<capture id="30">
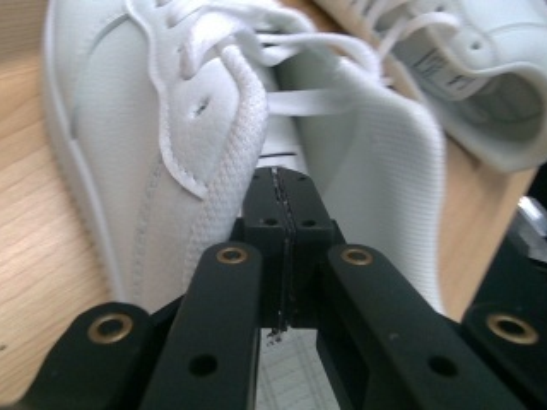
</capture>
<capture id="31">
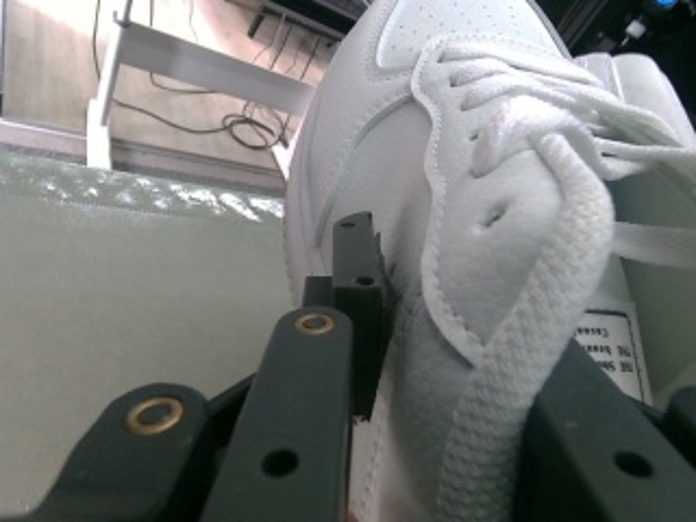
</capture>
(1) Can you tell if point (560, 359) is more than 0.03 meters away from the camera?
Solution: Yep.
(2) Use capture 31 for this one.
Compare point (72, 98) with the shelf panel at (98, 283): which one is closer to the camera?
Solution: shelf panel at (98, 283)
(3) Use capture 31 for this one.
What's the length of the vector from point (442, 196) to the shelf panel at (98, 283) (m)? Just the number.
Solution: 0.192
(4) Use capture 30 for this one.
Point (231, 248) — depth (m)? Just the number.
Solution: 0.079
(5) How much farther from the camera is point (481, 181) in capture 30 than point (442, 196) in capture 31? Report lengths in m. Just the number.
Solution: 0.223
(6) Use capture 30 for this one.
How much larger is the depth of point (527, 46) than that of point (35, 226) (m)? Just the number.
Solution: 0.095
